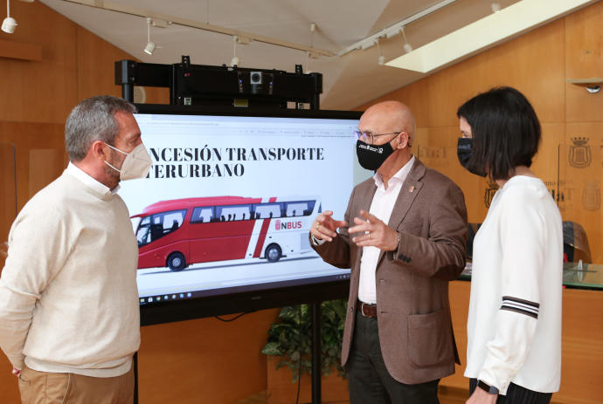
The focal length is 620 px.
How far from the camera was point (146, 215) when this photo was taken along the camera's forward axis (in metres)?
2.64

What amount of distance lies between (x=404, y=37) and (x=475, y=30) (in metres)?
2.09

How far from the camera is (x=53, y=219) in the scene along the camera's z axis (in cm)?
175

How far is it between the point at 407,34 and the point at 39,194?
4715 mm

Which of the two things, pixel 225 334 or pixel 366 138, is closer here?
pixel 366 138

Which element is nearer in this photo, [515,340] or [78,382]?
[515,340]

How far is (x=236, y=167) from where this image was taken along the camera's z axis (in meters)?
2.88

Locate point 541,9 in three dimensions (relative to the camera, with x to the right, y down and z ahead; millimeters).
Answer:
(2662, -2143, 6836)

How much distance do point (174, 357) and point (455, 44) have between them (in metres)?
5.59

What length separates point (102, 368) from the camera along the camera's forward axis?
190cm

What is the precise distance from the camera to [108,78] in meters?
6.28

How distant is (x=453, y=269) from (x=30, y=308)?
4.56 feet

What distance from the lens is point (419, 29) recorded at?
19.2ft

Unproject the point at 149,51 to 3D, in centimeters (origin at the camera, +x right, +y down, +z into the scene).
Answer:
(-118, -117, 479)

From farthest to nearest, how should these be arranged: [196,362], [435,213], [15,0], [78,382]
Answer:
1. [15,0]
2. [196,362]
3. [435,213]
4. [78,382]

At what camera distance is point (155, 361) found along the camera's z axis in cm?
313

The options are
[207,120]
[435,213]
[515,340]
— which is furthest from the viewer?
[207,120]

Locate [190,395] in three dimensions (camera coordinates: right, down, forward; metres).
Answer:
(-0.60, 1.05, 3.35)

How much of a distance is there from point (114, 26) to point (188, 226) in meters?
3.63

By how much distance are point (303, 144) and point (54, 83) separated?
3.74 m

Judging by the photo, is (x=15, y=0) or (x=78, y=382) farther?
(x=15, y=0)

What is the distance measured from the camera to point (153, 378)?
10.3 feet

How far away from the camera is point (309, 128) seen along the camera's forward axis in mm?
3082
